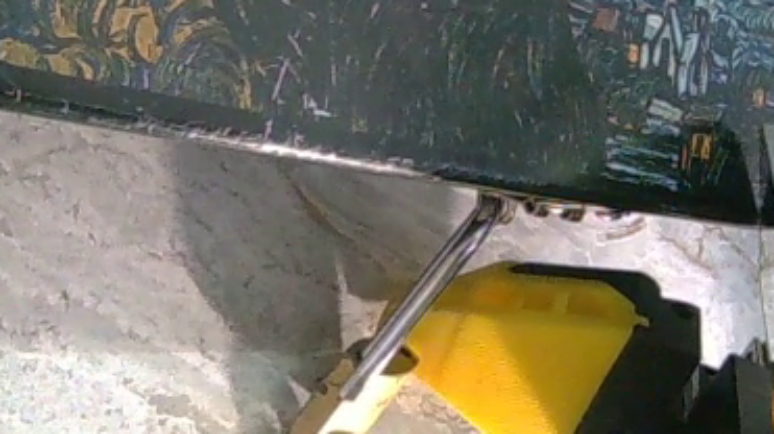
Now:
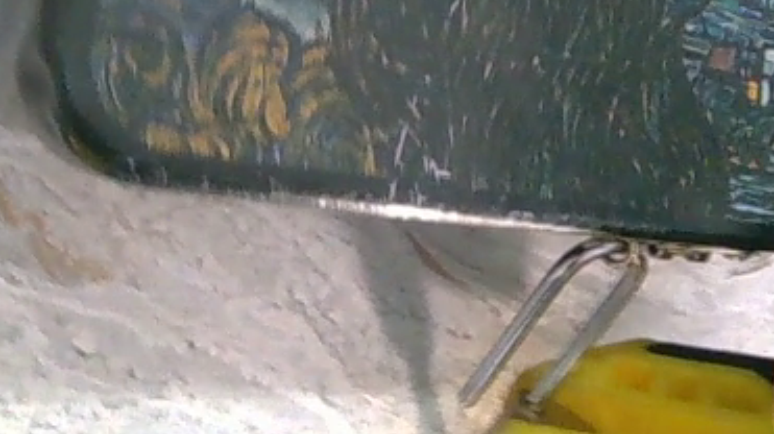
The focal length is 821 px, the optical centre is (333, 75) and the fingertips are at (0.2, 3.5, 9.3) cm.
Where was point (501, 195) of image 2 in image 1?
[381, 139]
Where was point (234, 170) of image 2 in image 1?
[98, 94]
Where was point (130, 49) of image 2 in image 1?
out of view
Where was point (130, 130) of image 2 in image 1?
out of view
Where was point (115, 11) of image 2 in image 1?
out of view
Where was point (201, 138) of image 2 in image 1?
[61, 56]
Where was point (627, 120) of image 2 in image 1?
[511, 73]
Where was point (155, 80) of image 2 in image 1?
out of view
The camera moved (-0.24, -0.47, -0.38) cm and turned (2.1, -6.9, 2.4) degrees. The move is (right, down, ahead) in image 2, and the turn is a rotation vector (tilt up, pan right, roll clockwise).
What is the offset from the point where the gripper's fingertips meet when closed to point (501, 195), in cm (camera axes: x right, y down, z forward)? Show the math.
Match in image 1: (381, 139)
Lens distortion: small
Corrected for the turn = (381, 139) rotated by (-2.1, 6.9, -2.4) degrees = (485, 166)
Disparity in y = 166 − 195 = -29 px
Pixels from centre = 166 − 75 = 91 px
Depth = (focal length × move down − pixels from centre × move ahead) ÷ disparity = (821 × (-0.47) − 91 × (-0.38)) ÷ (-29) = (-385.87 − (-34.58)) ÷ (-29) = -351.29 ÷ (-29) = 12.1 cm
Right of the camera = (x − centre x) × depth ÷ focal length = (501 − 333) × 12.1 ÷ 821 = 2.5 cm
Down from the camera = (y − centre y) × depth ÷ focal length = (195 − 75) × 12.1 ÷ 821 = 1.8 cm
Offset = (right, down, depth) − fingertips = (2.5, 1.8, 12.1) − (0.2, 3.5, 9.3) = (2.3, -1.7, 2.8) cm
Between the fingers? no
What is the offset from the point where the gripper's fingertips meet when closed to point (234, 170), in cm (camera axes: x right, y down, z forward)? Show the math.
Match in image 1: (98, 94)
Lens distortion: small
Corrected for the turn = (98, 94) rotated by (-2.1, 6.9, -2.4) degrees = (203, 131)
Disparity in y = 131 − 170 = -39 px
Pixels from centre = 131 − 75 = 56 px
Depth = (focal length × move down − pixels from centre × move ahead) ÷ disparity = (821 × (-0.47) − 56 × (-0.38)) ÷ (-39) = (-385.87 − (-21.28)) ÷ (-39) = -364.59 ÷ (-39) = 9.3 cm
Right of the camera = (x − centre x) × depth ÷ focal length = (234 − 333) × 9.3 ÷ 821 = -1.1 cm
Down from the camera = (y − centre y) × depth ÷ focal length = (170 − 75) × 9.3 ÷ 821 = 1.1 cm
Offset = (right, down, depth) − fingertips = (-1.1, 1.1, 9.3) − (0.2, 3.5, 9.3) = (-1.3, -2.4, 0.0) cm
Between the fingers? no
